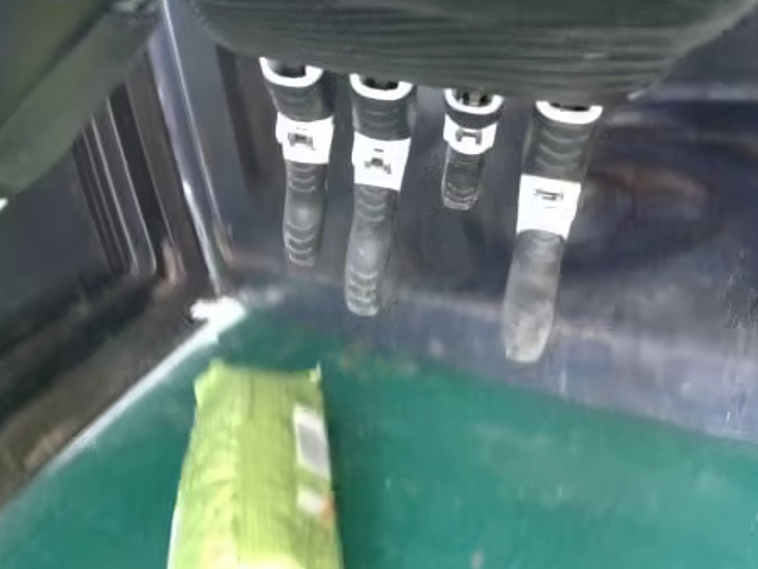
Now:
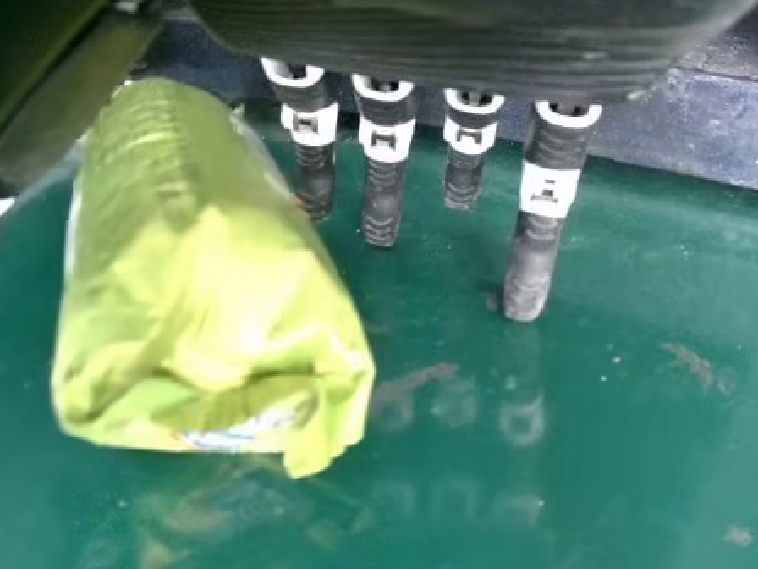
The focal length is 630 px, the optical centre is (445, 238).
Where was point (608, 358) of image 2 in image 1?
out of view
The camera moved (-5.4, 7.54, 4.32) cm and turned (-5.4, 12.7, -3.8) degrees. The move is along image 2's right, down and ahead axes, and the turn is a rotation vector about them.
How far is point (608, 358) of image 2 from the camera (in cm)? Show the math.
In image 1: out of view, so can't triangulate
Estimated depth ≈ 15.0 cm
